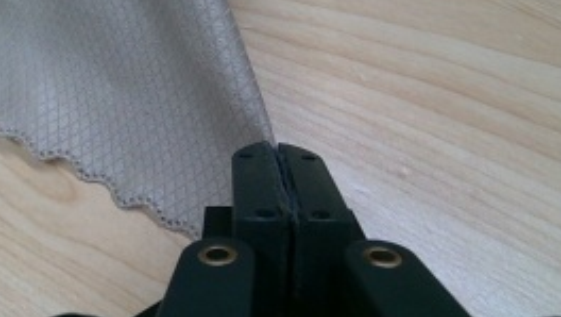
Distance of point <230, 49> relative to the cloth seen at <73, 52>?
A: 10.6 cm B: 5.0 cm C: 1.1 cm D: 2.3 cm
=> B
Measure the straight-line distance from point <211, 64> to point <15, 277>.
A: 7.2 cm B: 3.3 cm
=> A
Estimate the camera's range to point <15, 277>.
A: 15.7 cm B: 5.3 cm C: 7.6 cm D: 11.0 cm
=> D
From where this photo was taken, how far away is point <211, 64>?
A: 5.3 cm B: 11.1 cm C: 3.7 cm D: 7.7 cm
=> B
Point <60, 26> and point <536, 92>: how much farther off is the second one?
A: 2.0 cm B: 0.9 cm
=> A
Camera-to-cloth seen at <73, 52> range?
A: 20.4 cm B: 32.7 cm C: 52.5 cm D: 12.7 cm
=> D
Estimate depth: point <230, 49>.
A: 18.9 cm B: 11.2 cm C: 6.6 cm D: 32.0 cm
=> B
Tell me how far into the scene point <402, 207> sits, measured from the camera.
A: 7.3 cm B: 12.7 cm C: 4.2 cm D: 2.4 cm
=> B
